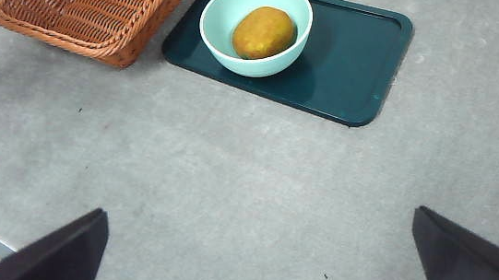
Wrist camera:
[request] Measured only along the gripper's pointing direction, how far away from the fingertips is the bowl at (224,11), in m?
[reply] 0.377 m from the fingertips.
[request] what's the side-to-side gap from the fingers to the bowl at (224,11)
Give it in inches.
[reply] Roughly 1.6 in to the left.
